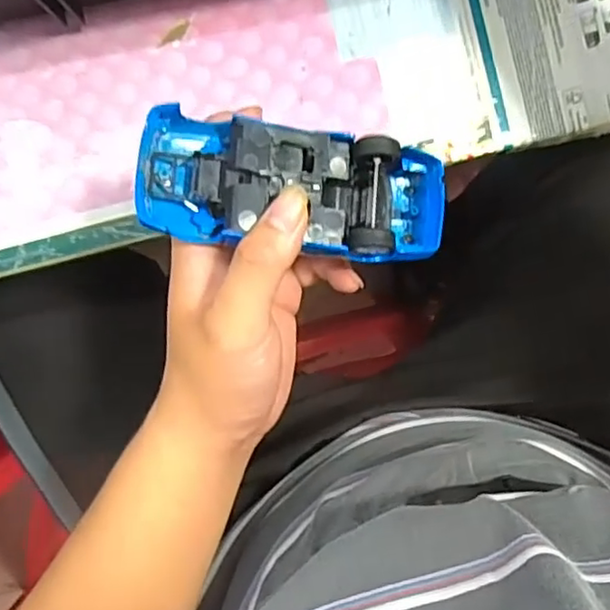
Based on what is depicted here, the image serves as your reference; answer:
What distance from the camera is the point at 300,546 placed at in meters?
0.338

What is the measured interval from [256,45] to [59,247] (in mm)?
169

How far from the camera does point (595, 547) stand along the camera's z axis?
0.261m

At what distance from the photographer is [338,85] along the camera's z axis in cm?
38.1

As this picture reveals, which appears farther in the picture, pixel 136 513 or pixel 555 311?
pixel 555 311

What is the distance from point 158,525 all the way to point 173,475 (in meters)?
0.023

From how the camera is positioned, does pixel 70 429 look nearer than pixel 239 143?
No

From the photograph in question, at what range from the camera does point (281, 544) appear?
1.143 ft

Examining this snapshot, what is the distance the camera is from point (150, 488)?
0.935 ft

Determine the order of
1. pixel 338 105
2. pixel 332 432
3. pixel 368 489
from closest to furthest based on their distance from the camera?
pixel 368 489
pixel 338 105
pixel 332 432

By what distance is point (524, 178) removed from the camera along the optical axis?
1.736 ft

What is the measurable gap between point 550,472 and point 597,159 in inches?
11.29

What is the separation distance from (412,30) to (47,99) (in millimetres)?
221

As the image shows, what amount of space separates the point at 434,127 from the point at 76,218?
8.67 inches

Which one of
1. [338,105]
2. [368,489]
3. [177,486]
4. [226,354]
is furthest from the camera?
[338,105]

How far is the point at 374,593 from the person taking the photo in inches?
10.76

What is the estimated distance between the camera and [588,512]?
27.7 cm

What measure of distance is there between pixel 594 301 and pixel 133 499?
382 millimetres

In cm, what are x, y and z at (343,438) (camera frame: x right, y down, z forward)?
(2.5, 8.6, 41.2)

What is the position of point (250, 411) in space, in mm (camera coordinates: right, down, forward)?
(-23, 46, 275)

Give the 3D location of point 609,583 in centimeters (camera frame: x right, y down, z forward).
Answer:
(11.8, 10.8, 24.6)

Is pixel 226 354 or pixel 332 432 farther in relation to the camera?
pixel 332 432

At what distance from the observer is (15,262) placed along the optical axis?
1.249ft
